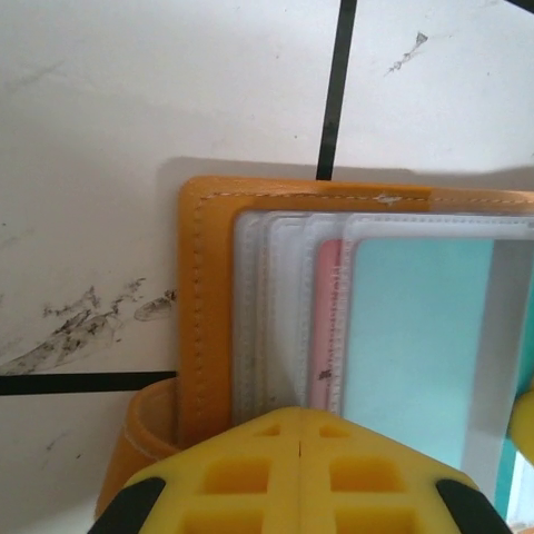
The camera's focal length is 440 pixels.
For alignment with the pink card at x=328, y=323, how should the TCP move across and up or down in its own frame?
right: 0.006 meters; up: 0.022 meters
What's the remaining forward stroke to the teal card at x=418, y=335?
around 0.015 meters
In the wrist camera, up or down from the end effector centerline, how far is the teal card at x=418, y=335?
up: 0.014 meters
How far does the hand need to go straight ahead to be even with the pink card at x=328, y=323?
around 0.008 meters
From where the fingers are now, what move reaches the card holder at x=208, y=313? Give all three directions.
left: 0.018 meters; up: 0.027 meters; forward: 0.004 meters
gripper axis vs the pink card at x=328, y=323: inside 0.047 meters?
yes
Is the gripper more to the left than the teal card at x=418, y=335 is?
yes
